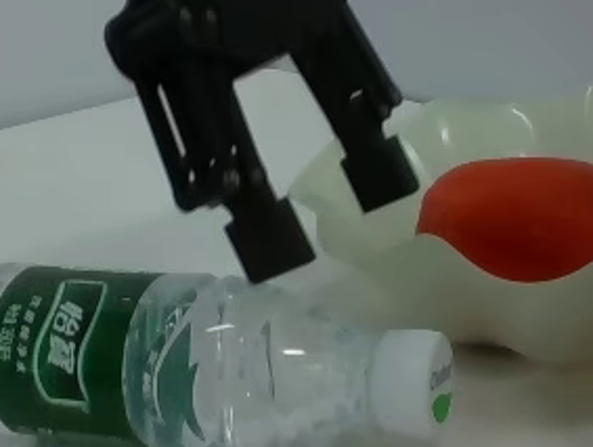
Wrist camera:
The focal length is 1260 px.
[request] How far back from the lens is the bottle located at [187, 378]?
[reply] 39.9 centimeters, roughly.
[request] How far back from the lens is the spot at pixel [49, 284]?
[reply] 42.8 centimeters, roughly.
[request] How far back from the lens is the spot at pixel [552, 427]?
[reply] 42.1 centimeters, roughly.
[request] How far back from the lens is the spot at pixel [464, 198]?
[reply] 47.5 centimeters, roughly.
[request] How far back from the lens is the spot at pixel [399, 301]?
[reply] 46.6 centimeters, roughly.
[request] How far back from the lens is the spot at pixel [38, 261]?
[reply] 62.6 centimeters, roughly.
